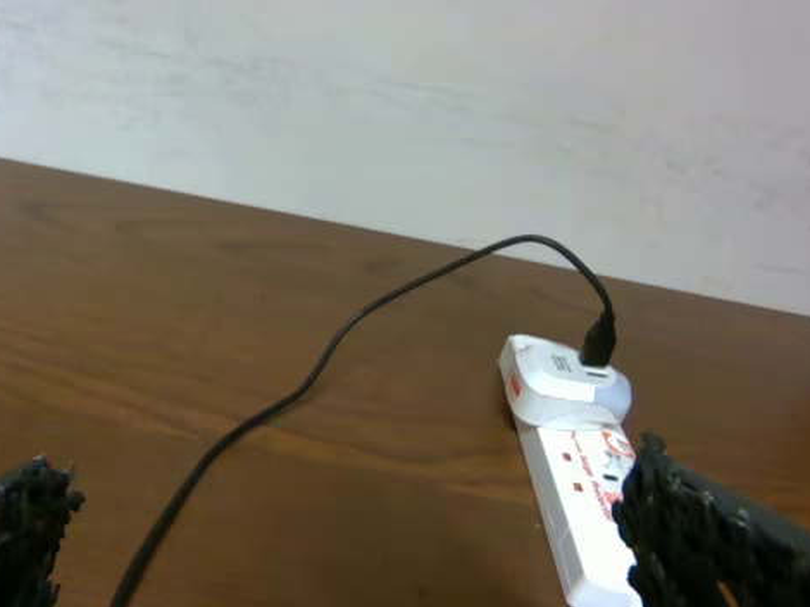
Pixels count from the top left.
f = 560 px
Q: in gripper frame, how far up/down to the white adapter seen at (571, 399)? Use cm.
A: 11.4 down
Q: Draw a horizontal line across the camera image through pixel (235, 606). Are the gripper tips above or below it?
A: Above.
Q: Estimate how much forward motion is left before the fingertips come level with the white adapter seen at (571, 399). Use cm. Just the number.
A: 20.6
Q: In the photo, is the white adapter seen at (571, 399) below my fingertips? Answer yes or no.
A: No.
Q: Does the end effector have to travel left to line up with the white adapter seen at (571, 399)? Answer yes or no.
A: No.
